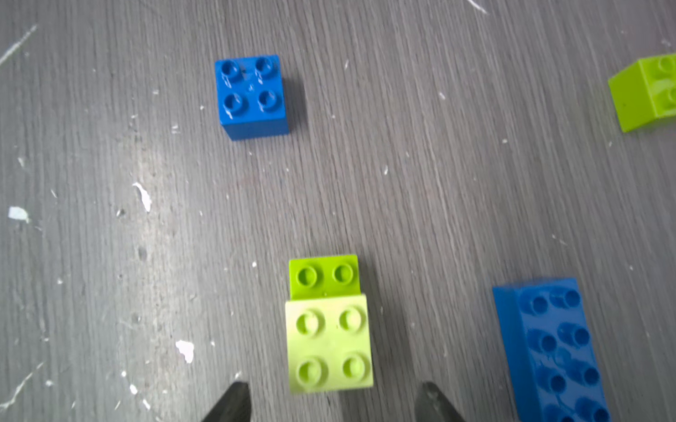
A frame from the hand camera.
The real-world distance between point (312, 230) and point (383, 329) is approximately 6 cm.
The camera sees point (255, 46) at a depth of 18 cm.
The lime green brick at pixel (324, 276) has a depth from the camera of 14 cm.
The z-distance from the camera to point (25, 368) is 15 cm.
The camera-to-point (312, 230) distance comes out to 16 cm.
